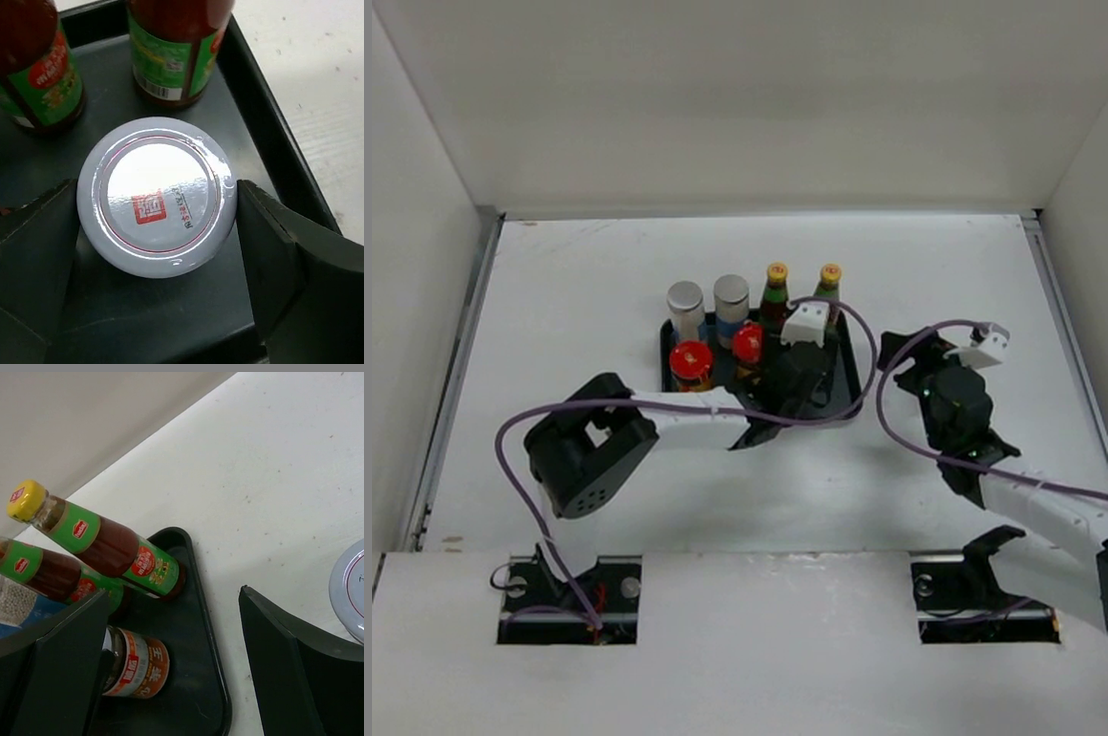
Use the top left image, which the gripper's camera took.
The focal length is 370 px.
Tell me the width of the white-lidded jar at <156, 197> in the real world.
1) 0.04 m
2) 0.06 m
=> 2
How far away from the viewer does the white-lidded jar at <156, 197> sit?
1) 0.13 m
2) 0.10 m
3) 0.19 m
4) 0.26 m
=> 1
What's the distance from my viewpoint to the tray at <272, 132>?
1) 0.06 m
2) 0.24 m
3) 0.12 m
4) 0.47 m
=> 2
